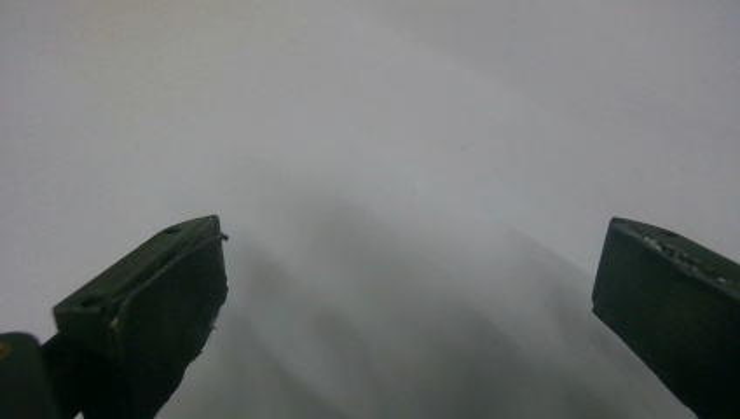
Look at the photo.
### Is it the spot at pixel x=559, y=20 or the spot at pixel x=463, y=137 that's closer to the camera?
the spot at pixel x=463, y=137

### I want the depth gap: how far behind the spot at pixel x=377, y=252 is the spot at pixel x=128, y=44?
about 5.0 cm

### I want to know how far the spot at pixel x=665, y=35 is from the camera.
about 21.4 cm

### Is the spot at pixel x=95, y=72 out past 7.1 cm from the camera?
yes

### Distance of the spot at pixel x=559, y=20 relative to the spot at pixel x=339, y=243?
about 18.9 cm

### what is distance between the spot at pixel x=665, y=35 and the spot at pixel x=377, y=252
about 21.7 cm

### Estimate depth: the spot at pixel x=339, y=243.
about 13.0 cm

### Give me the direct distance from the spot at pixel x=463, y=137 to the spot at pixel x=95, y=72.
about 16.4 cm

